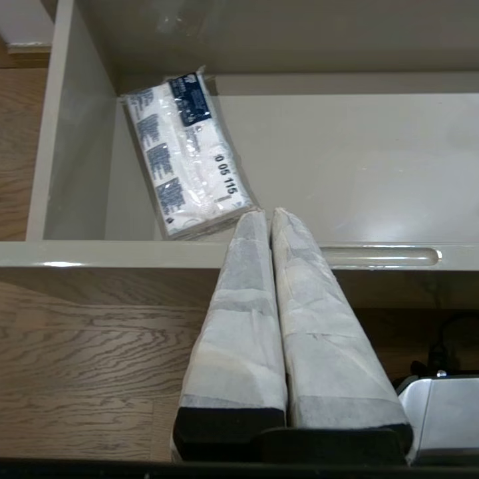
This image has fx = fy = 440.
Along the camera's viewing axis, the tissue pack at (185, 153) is 19.9 in out.
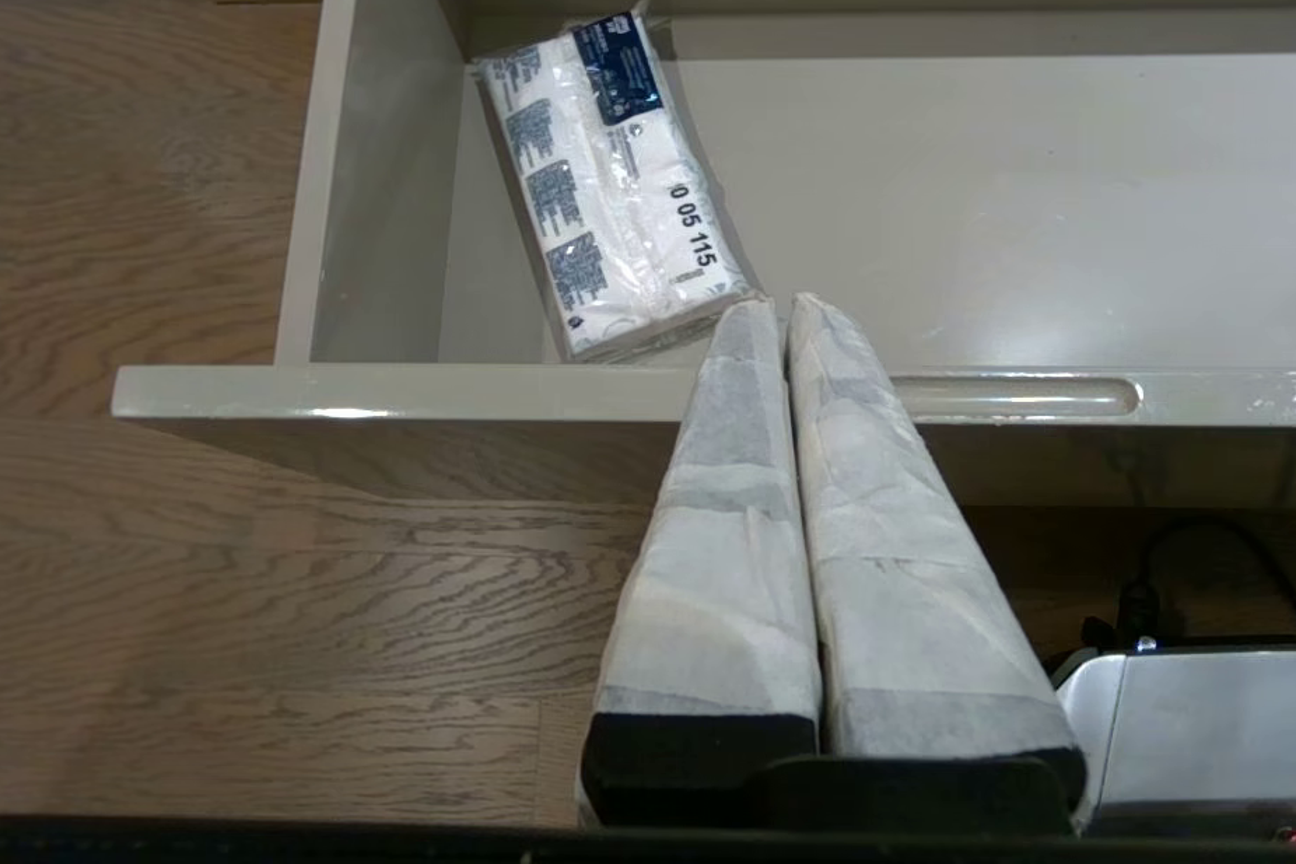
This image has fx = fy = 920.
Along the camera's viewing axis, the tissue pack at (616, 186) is 19.9 in out.
